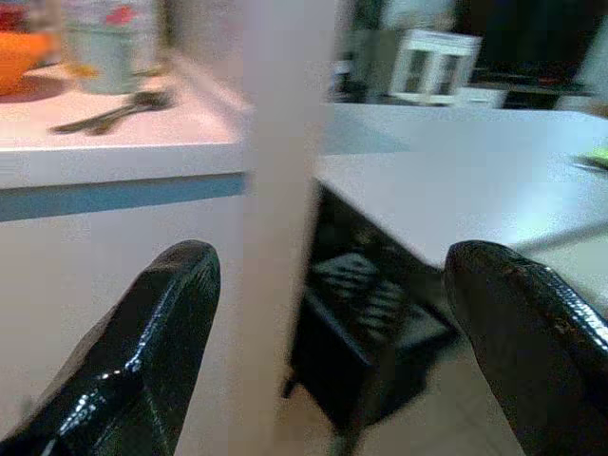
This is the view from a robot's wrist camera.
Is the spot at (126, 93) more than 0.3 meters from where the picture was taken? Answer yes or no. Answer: Yes.
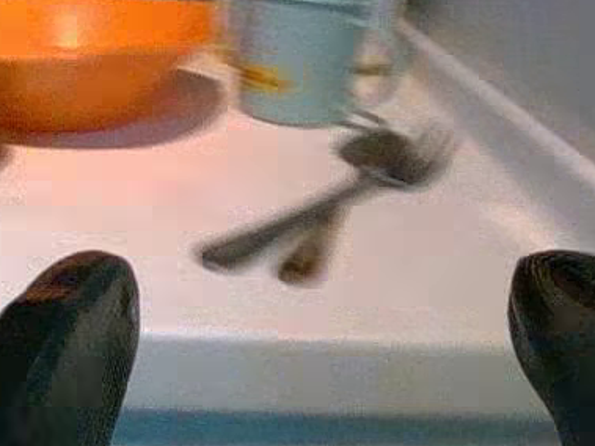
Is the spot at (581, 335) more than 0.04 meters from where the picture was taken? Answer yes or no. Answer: Yes.
